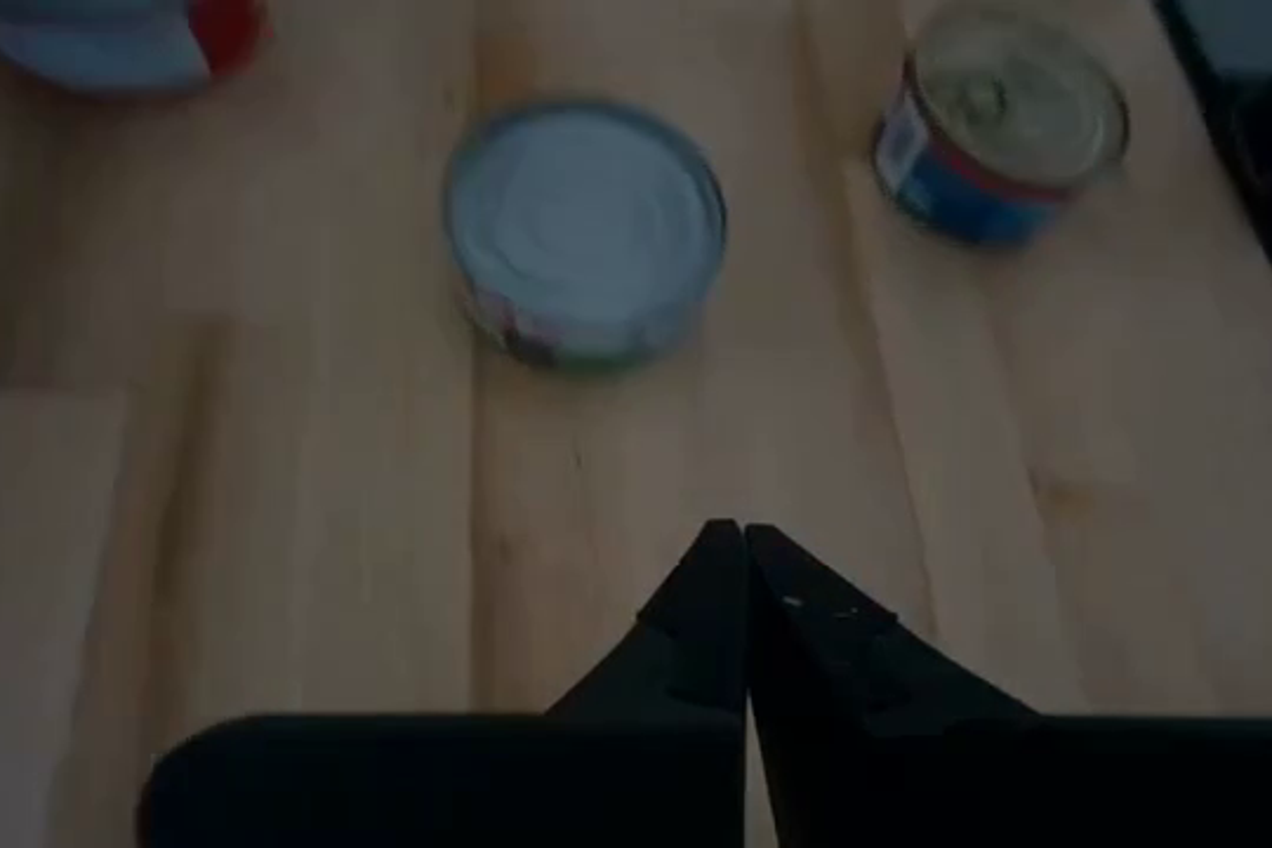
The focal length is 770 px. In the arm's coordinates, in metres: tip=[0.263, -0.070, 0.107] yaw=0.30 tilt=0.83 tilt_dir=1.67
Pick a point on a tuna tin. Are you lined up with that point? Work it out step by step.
Tuna tin: pixel (1004, 121)
Going straight down, the gripper lands at: (635, 681)
Gap right in the image ≈ 0.119 m
Gap up in the image ≈ 0.186 m
Image right, in the arm's axes = (cos(yaw), sin(yaw)) = (cos(0.30), sin(0.30)) = (0.955, 0.296)
Image up, in the arm's axes = (-sin(yaw), cos(yaw)) = (-0.296, 0.955)
Move = gap right × image right + gap up × image up = 0.119 × (0.955, 0.296) + 0.186 × (-0.296, 0.955) = (0.059, 0.213) m
Target = tip + move = (0.263, -0.070) + (0.059, 0.213) = (0.322, 0.143) m
Distance to move = √(0.059² + 0.213²) = 0.221 m
Lined up (within 0.02 m)? 0.221 ≥ 0.02, so no
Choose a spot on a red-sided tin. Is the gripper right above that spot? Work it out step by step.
Red-sided tin: pixel (104, 45)
Going straight down, the gripper lands at: (635, 681)
Gap right in the image ≈ -0.170 m
Gap up in the image ≈ 0.173 m
Image right, in the arm's axes = (cos(yaw), sin(yaw)) = (cos(0.30), sin(0.30)) = (0.955, 0.296)
Image up, in the arm's axes = (-sin(yaw), cos(yaw)) = (-0.296, 0.955)
Move = gap right × image right + gap up × image up = -0.170 × (0.955, 0.296) + 0.173 × (-0.296, 0.955) = (-0.214, 0.115) m
Target = tip + move = (0.263, -0.070) + (-0.214, 0.115) = (0.049, 0.045) m
Distance to move = √((-0.214)² + 0.115²) = 0.243 m
Lined up (within 0.02 m)? 0.243 ≥ 0.02, so no
